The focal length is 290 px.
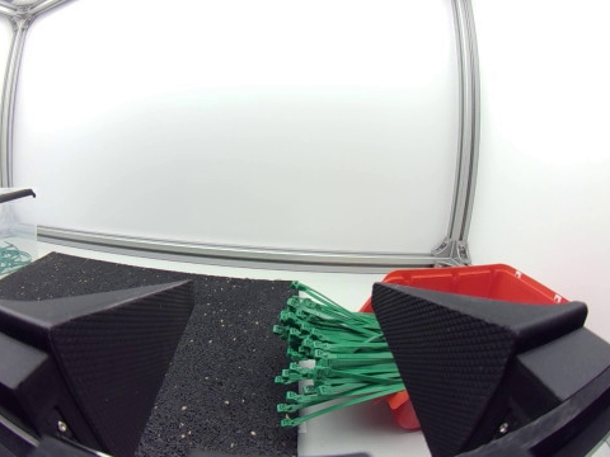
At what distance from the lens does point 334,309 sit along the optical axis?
11.18 inches

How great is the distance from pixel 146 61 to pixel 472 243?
86.9 cm

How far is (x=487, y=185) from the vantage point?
526 millimetres

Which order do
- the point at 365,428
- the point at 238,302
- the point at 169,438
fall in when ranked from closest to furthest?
the point at 169,438 → the point at 365,428 → the point at 238,302

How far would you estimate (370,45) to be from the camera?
53.5 cm

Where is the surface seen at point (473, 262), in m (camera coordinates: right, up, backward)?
(0.381, -0.080, -0.572)

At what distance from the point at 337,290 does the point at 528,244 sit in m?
0.37

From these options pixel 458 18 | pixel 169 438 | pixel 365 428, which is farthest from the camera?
pixel 458 18

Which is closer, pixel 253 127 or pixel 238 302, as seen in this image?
pixel 238 302

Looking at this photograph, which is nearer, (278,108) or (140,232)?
(278,108)

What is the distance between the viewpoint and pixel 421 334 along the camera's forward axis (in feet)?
0.23

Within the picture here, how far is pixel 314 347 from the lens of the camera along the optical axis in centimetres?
22.6

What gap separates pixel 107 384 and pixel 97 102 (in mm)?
775

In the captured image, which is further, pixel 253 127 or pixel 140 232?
pixel 140 232

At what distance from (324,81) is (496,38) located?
402 mm

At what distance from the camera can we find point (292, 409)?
0.20 metres

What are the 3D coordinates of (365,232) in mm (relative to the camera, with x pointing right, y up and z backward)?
(136, -11, -644)

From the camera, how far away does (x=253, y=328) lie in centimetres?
37.6

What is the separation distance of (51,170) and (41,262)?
1.036 ft

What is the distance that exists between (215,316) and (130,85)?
1.873 ft

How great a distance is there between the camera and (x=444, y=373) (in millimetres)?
60

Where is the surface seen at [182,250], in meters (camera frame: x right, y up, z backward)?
(-0.272, -0.052, -0.603)

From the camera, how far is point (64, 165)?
22.85 inches
